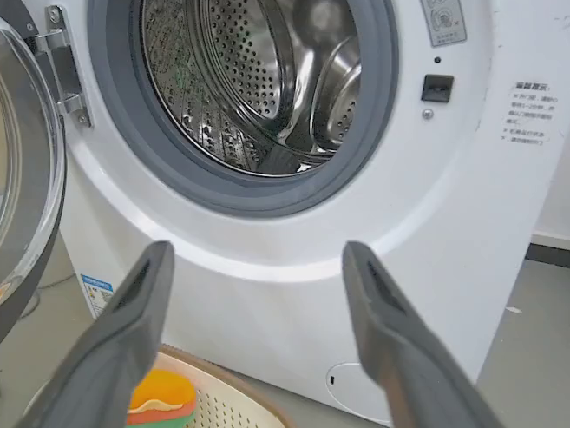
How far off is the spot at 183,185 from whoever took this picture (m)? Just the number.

0.519

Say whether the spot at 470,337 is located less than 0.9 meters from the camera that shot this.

yes

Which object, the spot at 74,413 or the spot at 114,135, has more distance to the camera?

spot at 114,135

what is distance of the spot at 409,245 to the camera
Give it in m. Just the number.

0.424

